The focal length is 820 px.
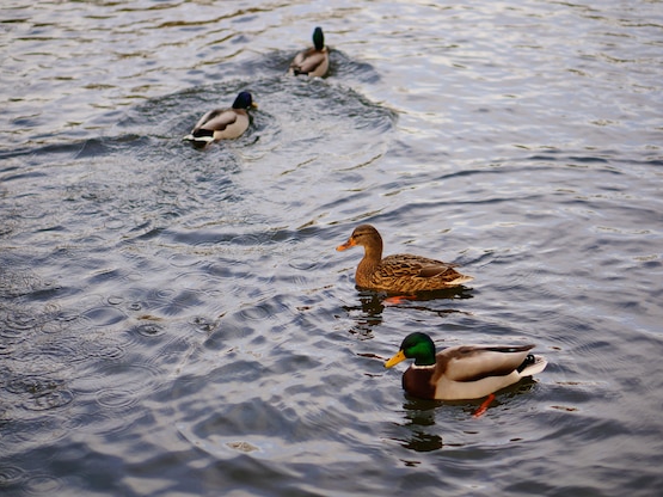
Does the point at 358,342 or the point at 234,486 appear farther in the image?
the point at 358,342

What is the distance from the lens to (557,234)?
928 centimetres

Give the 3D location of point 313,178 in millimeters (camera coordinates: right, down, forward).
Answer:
(-234, -914, 10789)

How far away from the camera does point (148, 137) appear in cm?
1192

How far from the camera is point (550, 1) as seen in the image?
17035 mm

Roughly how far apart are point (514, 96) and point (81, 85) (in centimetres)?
718

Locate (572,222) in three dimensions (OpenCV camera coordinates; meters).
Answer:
(2.78, -0.30, 9.52)

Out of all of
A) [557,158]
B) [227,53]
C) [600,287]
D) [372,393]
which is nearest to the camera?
[372,393]

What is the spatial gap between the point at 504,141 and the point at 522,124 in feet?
1.98

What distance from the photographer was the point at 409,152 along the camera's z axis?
37.7ft

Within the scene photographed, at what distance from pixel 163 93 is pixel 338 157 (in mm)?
3789

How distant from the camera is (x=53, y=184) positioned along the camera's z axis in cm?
1065

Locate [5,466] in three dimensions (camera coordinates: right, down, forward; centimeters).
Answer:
(-240, 160, 606)

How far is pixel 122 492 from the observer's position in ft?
19.0

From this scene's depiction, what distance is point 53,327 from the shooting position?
7690 mm

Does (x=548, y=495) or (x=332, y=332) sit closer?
(x=548, y=495)

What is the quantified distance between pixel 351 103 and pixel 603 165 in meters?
4.11

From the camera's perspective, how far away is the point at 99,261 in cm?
893

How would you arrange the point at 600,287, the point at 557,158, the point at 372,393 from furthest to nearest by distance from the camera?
the point at 557,158 → the point at 600,287 → the point at 372,393

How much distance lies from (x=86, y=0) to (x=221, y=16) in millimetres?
3205

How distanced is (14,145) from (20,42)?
16.4ft

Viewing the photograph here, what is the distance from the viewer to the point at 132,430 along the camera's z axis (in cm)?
637
